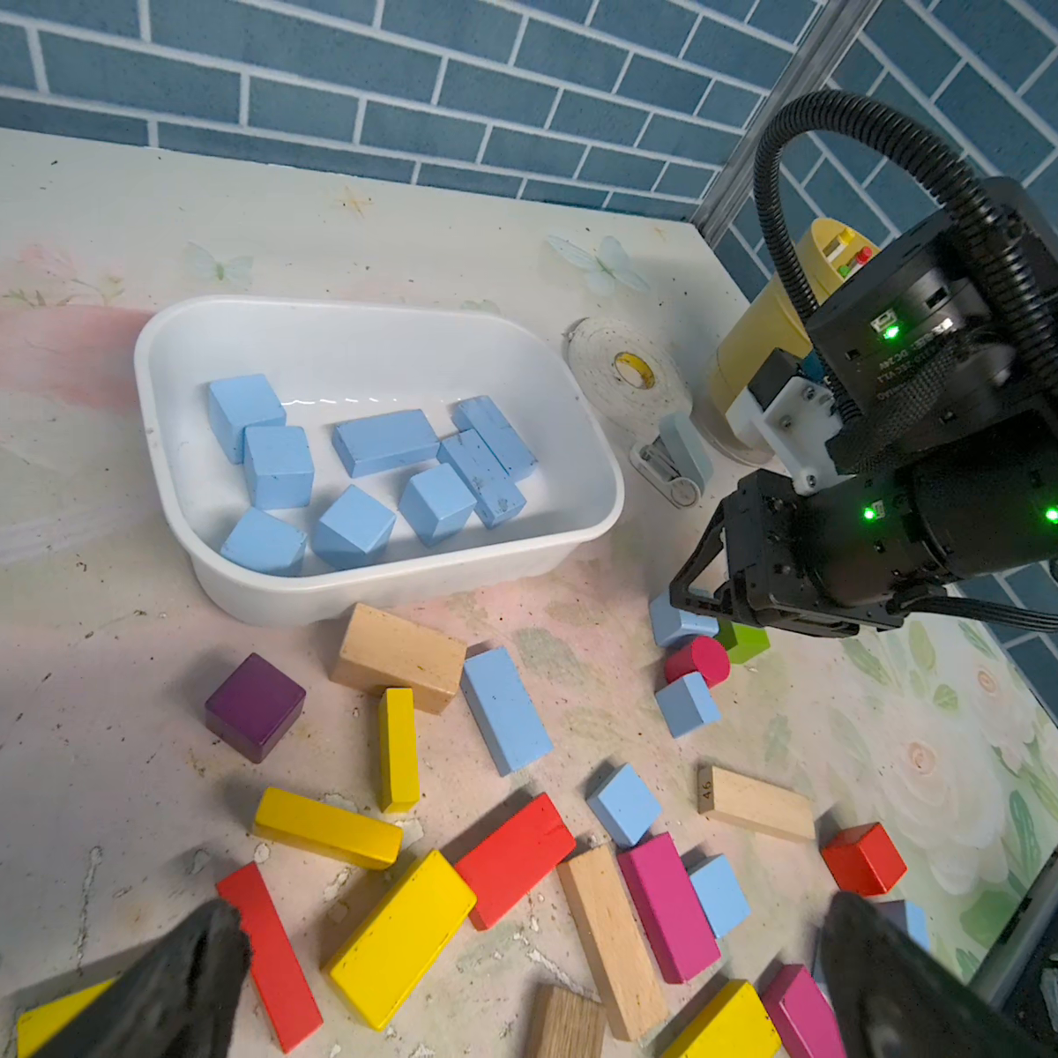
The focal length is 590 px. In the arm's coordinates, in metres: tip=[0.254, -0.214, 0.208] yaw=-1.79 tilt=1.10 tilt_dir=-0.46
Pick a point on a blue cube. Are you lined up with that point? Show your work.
Blue cube: at (240, 398)
Where the gripper would land if lowered straight down: (342, 951)
Error right in the image ≈ -0.093 m
Error up in the image ≈ 0.234 m
Image right, in the arm's axes = (cos(yaw), sin(yaw)) = (cos(-1.79), sin(-1.79)) = (-0.217, -0.976)
Image up, in the arm's axes = (-sin(yaw), cos(yaw)) = (0.976, -0.217)
Move = error right × image right + error up × image up = -0.093 × (-0.217, -0.976) + 0.234 × (0.976, -0.217) = (0.249, 0.040) m
New position = tip + move = (0.254, -0.214) + (0.249, 0.040) = (0.503, -0.174) m
Distance to move = √(0.249² + 0.040²) = 0.252 m
Lined up (within 0.02 m)? 0.252 ≥ 0.02, so no
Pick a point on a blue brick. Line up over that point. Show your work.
Blue brick: at (504, 711)
Where the gripper would land if lowered straight down: (342, 951)
Error right in the image ≈ 0.068 m
Error up in the image ≈ 0.102 m
Image right, in the arm's axes = (cos(yaw), sin(yaw)) = (cos(-1.79), sin(-1.79)) = (-0.217, -0.976)
Image up, in the arm's axes = (-sin(yaw), cos(yaw)) = (0.976, -0.217)
Move = error right × image right + error up × image up = 0.068 × (-0.217, -0.976) + 0.102 × (0.976, -0.217) = (0.085, -0.089) m
New position = tip + move = (0.254, -0.214) + (0.085, -0.089) = (0.339, -0.303) m
Distance to move = √(0.085² + (-0.089)²) = 0.123 m
Lined up before moving (within 0.02 m)? 0.123 ≥ 0.02, so no
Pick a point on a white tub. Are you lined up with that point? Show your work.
White tub: at (351, 361)
Where the gripper would land if lowered straight down: (342, 951)
Error right in the image ≈ -0.043 m
Error up in the image ≈ 0.282 m
Image right, in the arm's axes = (cos(yaw), sin(yaw)) = (cos(-1.79), sin(-1.79)) = (-0.217, -0.976)
Image up, in the arm's axes = (-sin(yaw), cos(yaw)) = (0.976, -0.217)
Move = error right × image right + error up × image up = -0.043 × (-0.217, -0.976) + 0.282 × (0.976, -0.217) = (0.285, -0.019) m
New position = tip + move = (0.254, -0.214) + (0.285, -0.019) = (0.539, -0.233) m
Distance to move = √(0.285² + (-0.019)²) = 0.286 m
Lined up (within 0.02 m)? 0.286 ≥ 0.02, so no
